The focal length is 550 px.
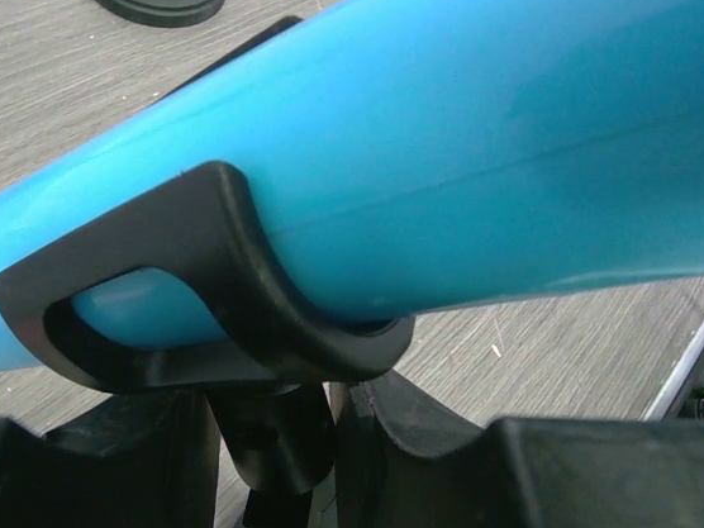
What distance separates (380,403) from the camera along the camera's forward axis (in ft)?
0.294

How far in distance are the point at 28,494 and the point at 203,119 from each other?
0.040 meters

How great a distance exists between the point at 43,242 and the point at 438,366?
0.960ft

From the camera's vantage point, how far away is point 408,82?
0.156 feet

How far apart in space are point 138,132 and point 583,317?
0.389 m

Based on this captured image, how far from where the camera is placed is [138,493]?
0.063 metres

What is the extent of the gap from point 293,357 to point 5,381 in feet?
0.823

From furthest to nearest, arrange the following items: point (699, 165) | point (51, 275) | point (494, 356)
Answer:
point (494, 356) → point (51, 275) → point (699, 165)

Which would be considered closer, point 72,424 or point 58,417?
point 72,424

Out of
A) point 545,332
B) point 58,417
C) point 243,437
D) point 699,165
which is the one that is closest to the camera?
point 699,165

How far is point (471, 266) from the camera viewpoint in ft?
0.172

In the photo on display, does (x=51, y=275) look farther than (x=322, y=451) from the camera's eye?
No

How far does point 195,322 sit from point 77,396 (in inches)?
8.93

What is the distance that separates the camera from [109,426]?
73 mm

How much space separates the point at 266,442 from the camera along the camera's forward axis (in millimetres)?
102

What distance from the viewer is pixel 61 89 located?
0.331 metres

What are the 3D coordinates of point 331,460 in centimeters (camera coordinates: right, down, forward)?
(-0.4, 4.0, 11.2)

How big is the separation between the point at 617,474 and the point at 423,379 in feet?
0.994

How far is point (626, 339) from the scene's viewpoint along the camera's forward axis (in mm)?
407

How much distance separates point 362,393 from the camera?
0.317ft

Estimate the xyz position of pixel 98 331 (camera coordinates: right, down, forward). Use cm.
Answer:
(-3.5, 0.9, 7.1)

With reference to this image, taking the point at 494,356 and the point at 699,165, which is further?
the point at 494,356

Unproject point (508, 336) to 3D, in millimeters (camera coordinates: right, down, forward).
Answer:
(100, 47, 370)
